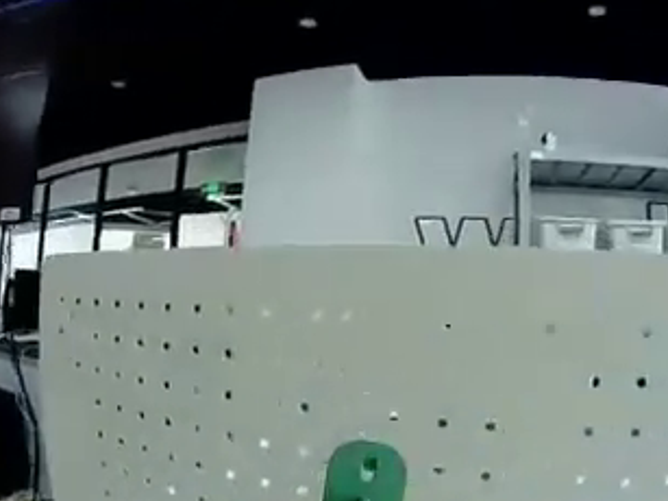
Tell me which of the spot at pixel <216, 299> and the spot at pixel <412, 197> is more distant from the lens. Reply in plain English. The spot at pixel <412, 197>, it's more distant.
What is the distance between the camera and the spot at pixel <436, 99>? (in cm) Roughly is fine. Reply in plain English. 277 cm or so.
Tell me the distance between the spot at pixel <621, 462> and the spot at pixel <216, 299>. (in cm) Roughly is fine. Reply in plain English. 25 cm
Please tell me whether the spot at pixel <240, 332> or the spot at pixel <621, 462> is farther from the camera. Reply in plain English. Farther: the spot at pixel <240, 332>
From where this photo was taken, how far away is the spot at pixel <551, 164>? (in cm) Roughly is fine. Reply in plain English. Roughly 207 cm.
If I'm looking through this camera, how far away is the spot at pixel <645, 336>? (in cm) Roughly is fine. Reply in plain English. I'd estimate 19 cm.
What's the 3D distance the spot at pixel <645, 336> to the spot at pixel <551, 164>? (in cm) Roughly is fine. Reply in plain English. It's about 215 cm.
